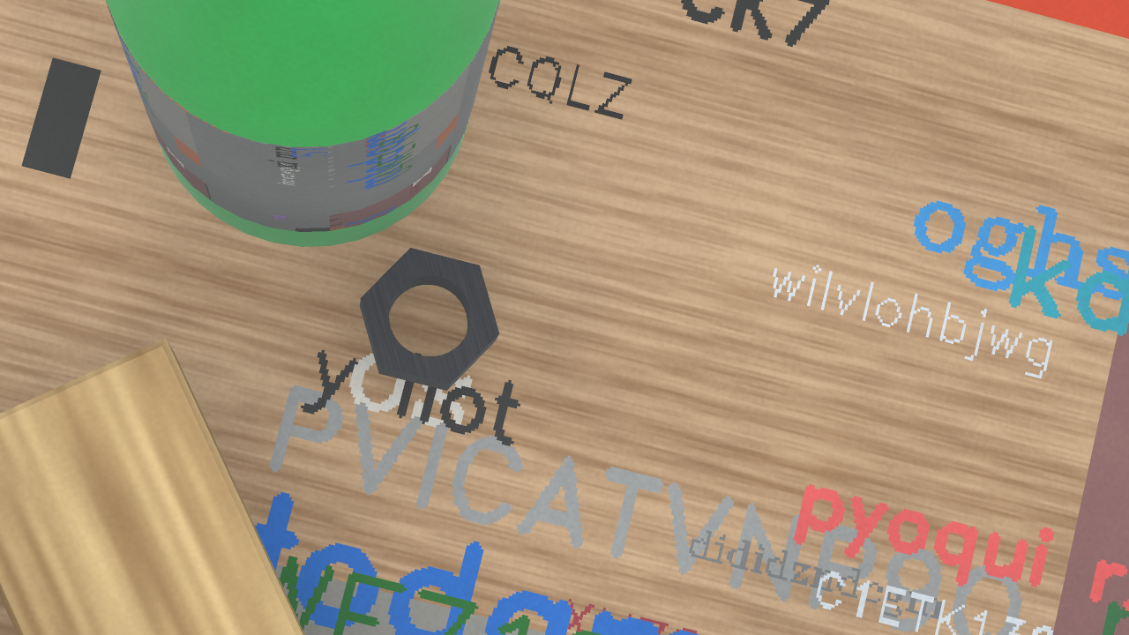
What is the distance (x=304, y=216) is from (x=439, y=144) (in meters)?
0.026

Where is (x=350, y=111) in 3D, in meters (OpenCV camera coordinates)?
(-0.026, -0.025, 0.291)

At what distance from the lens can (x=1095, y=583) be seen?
38.8 centimetres

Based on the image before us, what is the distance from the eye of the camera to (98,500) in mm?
354

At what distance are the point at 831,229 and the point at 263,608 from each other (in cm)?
11.1

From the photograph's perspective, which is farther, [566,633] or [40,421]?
[566,633]

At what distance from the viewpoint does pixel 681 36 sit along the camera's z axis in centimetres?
39.4

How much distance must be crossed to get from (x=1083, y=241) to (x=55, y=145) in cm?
16.7

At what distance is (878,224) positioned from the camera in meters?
0.393

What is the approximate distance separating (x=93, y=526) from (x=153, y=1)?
0.327 ft

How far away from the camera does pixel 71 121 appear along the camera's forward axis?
383mm

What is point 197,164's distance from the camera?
34.2 cm

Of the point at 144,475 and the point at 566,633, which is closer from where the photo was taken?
the point at 144,475

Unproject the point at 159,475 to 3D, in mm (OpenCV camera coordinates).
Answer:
(-60, 23, 355)

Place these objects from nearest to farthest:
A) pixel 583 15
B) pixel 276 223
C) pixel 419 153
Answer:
pixel 419 153 < pixel 276 223 < pixel 583 15

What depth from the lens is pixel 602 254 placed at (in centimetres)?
38.8

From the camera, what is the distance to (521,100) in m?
0.390
